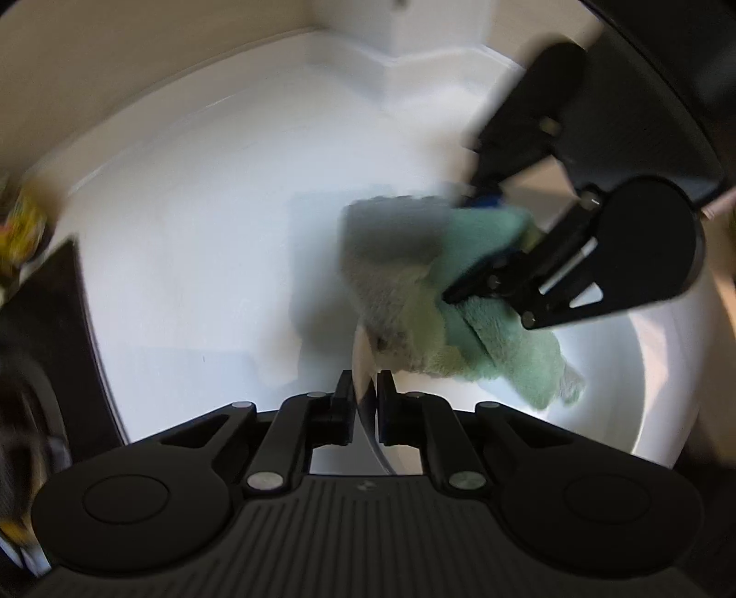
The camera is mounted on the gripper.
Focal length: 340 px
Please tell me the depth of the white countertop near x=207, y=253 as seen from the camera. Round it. 26 centimeters.
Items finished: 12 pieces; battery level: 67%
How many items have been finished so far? So far, 12 pieces have been finished.
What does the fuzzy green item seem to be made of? Soft, fluffy fabric
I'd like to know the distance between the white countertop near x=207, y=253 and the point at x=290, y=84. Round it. 27 centimeters.
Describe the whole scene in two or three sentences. Two black robot grippers are working over a white countertop with a raised edge along the wall. The near gripper pinches the rim of a round white dish, while the other holds a fuzzy green and grayish cloth against it. Dark objects are partly visible at the left edge.
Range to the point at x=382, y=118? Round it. 34 centimeters.
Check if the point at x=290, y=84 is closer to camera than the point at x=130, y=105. No.
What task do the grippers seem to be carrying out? Wiping a dish
